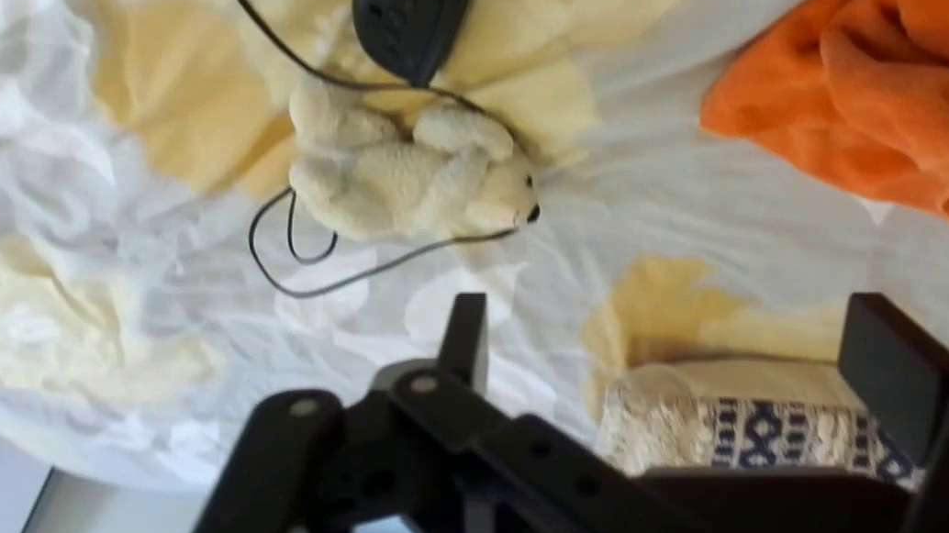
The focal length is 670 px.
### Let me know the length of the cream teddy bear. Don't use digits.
eighteen centimetres

